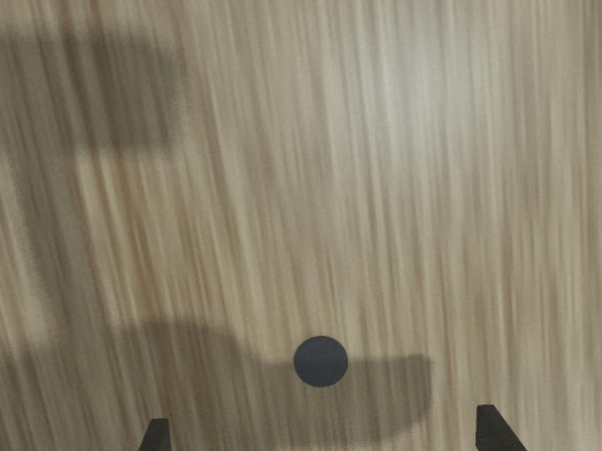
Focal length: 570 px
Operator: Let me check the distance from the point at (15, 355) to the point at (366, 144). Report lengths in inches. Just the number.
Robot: 5.7
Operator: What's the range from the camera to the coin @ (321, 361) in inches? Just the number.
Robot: 8.0
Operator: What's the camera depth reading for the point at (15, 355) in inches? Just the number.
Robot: 7.9
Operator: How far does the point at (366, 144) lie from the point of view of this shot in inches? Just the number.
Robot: 7.5
